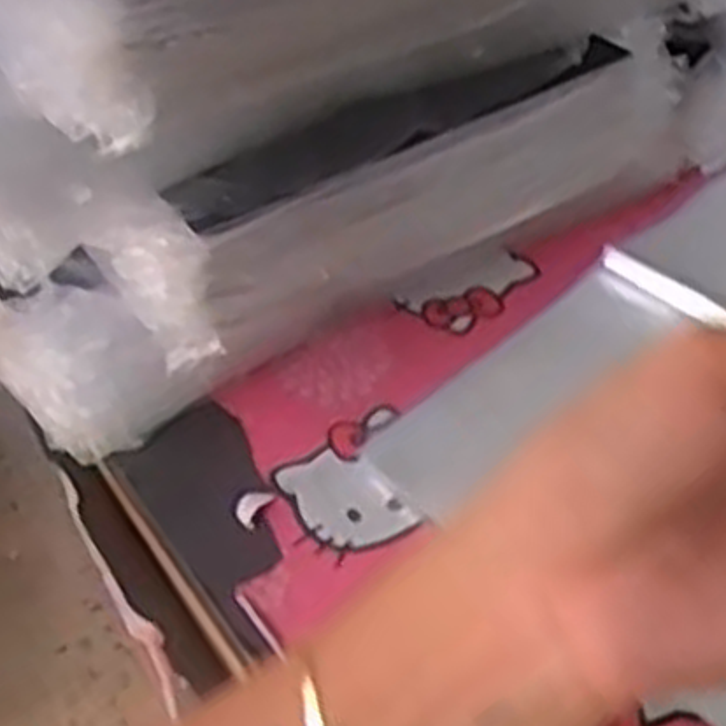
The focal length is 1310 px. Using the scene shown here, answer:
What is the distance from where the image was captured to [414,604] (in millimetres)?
307

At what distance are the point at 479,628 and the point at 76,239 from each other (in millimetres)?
347

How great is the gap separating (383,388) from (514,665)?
1.299 ft

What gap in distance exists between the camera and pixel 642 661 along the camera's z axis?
0.283m

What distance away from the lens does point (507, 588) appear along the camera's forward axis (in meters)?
0.289

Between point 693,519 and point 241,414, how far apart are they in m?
0.403

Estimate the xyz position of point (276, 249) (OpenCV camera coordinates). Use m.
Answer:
(-0.039, -0.051, 0.593)

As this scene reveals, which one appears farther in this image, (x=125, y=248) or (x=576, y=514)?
(x=125, y=248)

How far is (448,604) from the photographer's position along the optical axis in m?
0.299

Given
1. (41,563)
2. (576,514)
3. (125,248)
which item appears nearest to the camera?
(576,514)

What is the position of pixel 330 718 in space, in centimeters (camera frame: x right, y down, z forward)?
(-0.7, 8.1, 31.3)

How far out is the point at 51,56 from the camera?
0.475 m

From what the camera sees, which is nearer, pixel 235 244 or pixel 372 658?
pixel 372 658

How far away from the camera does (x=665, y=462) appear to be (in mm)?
277

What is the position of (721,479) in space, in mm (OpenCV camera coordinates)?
(77, 25, 281)

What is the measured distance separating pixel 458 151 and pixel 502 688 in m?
0.370

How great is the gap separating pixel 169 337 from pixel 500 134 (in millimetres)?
186

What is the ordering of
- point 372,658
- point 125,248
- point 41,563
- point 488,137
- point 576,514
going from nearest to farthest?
point 576,514 < point 372,658 < point 125,248 < point 488,137 < point 41,563

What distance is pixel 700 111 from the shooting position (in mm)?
768

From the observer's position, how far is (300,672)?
1.059ft

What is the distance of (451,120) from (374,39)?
76 millimetres

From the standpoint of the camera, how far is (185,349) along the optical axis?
612 millimetres

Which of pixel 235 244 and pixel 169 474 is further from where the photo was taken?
pixel 169 474
